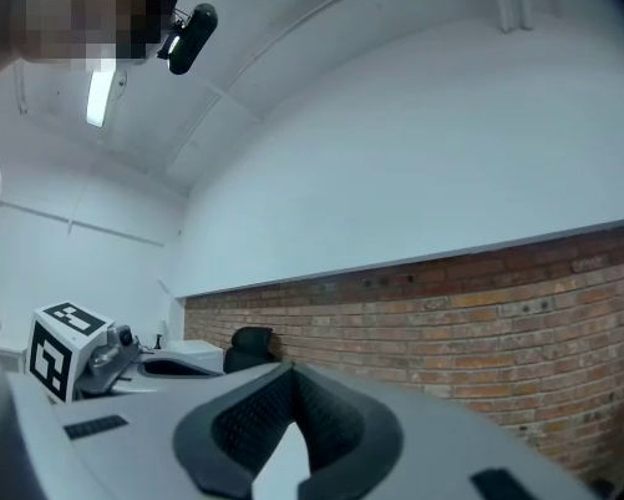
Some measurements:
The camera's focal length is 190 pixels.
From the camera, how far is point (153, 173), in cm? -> 205.7 centimetres.
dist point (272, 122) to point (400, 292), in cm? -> 167.1 centimetres.
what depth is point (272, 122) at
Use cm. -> 151.0 centimetres.
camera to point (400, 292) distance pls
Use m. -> 0.736 metres.
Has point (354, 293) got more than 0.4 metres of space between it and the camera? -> Yes.
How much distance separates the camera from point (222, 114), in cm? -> 155.2 centimetres.
